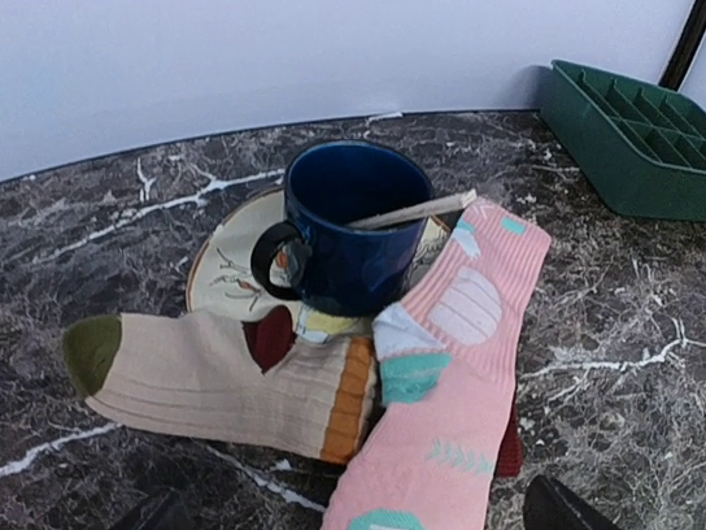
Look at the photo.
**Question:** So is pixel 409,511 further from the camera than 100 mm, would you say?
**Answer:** yes

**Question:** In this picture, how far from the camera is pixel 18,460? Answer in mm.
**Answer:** I'd say 206 mm.

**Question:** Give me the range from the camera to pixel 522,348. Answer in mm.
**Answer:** Roughly 307 mm.

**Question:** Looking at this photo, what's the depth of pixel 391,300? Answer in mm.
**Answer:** I'd say 295 mm.

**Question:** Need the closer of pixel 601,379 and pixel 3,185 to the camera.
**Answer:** pixel 601,379

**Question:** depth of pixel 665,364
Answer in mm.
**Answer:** Approximately 306 mm.

